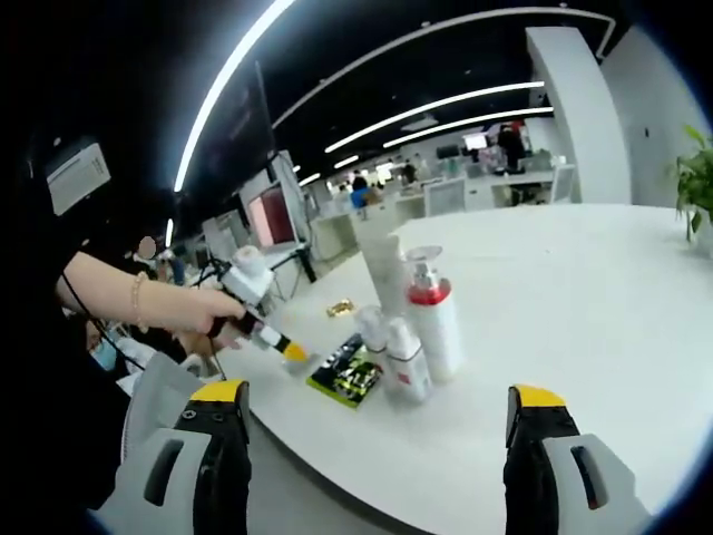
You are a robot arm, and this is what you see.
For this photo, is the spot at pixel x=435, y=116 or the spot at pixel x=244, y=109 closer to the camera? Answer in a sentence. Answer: Of the spot at pixel x=435, y=116 and the spot at pixel x=244, y=109, nearest the camera position is the spot at pixel x=244, y=109.
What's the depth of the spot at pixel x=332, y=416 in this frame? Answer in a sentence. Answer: Looking through the camera, the spot at pixel x=332, y=416 is about 26.8 cm away.
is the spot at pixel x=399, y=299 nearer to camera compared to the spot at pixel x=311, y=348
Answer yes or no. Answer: yes
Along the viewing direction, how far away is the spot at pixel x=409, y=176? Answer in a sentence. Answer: The spot at pixel x=409, y=176 is at a depth of 472.0 cm.
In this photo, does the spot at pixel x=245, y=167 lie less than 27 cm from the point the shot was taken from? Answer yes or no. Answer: no
